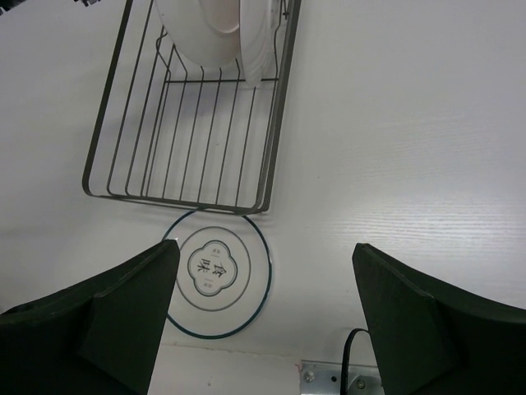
How far forward along the gripper's axis does the white plate at (201, 28) sit relative to the gripper's fingertips?
1: 0.084 metres 2: 0.272 metres 3: 0.151 metres
2
Tell me the distance from the viewpoint to the rack at (185, 137).
1: 0.518 metres 2: 0.254 metres
1
can u tell if the white plate at (201, 28) is left or right of gripper
1: right 2: left
2
Is the rack at (185, 137) leftward or rightward of the gripper?
1: right 2: left
2
